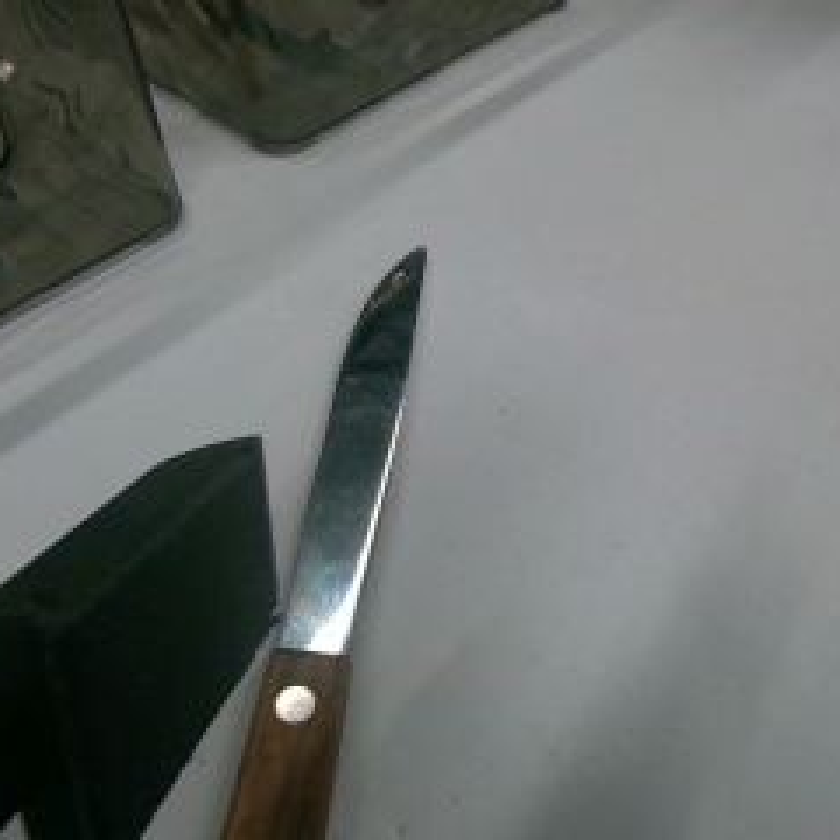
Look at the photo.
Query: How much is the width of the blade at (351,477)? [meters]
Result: Approximately 0.014m.
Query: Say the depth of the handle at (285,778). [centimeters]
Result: Approximately 11.4cm.
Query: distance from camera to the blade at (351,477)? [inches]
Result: Approximately 5.9in.
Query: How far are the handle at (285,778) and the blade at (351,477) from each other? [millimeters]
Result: Approximately 57mm.
